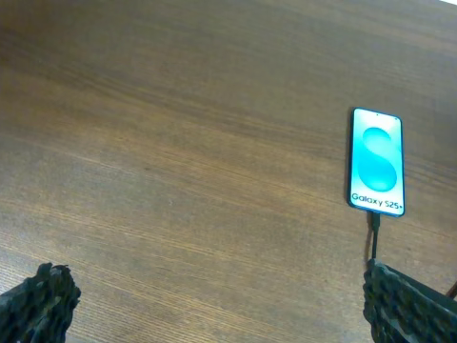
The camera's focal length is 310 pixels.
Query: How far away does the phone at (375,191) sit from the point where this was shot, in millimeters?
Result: About 408 mm from the camera.
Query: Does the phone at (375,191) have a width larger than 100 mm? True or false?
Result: false
